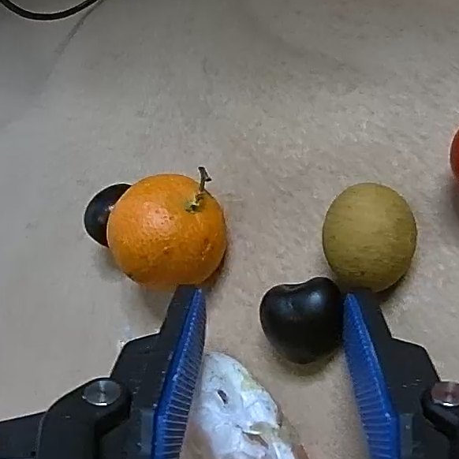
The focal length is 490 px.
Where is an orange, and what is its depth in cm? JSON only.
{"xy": [166, 226], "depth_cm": 13.2}
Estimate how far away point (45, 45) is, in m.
0.25
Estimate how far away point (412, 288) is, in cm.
12.2
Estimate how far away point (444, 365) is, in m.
0.11
